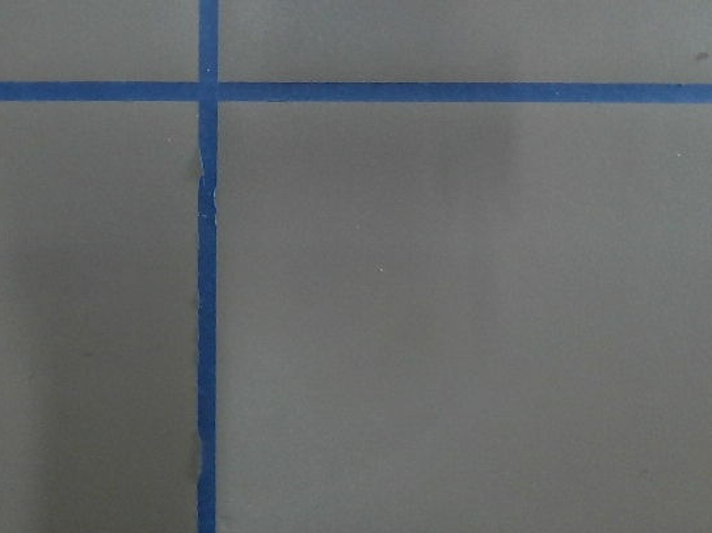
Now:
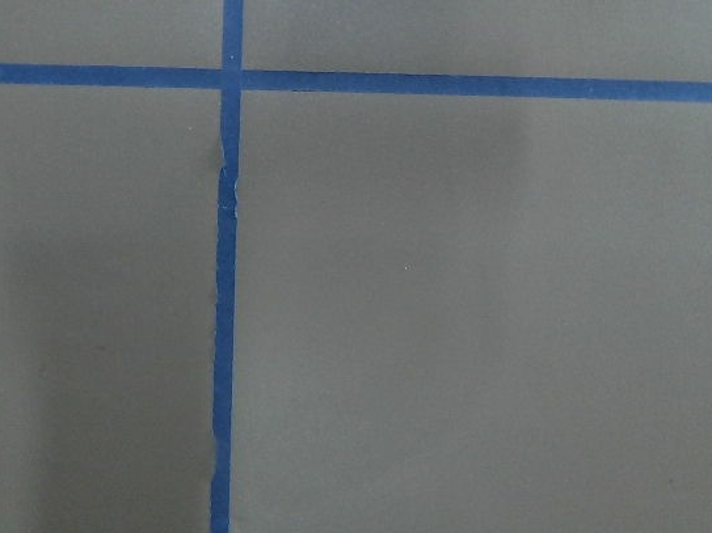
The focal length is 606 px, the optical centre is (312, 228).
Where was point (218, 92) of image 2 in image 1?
[196, 104]
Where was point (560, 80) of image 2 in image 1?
[527, 85]
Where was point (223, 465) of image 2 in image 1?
[209, 466]
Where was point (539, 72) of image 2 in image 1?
[506, 78]
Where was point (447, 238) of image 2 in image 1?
[421, 241]
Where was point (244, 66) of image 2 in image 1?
[221, 78]
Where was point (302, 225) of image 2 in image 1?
[280, 231]
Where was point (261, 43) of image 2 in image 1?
[236, 56]
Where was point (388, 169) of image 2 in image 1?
[363, 175]
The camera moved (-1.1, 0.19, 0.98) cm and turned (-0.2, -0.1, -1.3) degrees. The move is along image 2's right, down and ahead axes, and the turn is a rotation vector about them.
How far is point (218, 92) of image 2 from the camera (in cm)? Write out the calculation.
In image 1: (196, 104)
Lens distortion: small
Corrected for the turn = (196, 104) rotated by (0.2, 0.1, 1.3) degrees = (200, 99)
Parallax in x = 200 - 218 = -18 px
Pixels from centre = 200 - 312 = -112 px
Depth = (focal length * move right - pixels from centre * move ahead) / parallax = (606 * (-1.1) - (-112) * 0.98) / (-18) = (-666.6 - (-109.76)) / (-18) = -556.84 / (-18) = 30.9 cm
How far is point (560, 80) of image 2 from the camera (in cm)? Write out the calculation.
In image 1: (527, 85)
Lens distortion: small
Corrected for the turn = (527, 85) rotated by (0.2, 0.1, 1.3) degrees = (532, 88)
Parallax in x = 532 - 560 = -28 px
Pixels from centre = 532 - 312 = 220 px
Depth = (focal length * move right - pixels from centre * move ahead) / parallax = (606 * (-1.1) - 220 * 0.98) / (-28) = (-666.6 - 215.6) / (-28) = -882.2 / (-28) = 31.5 cm
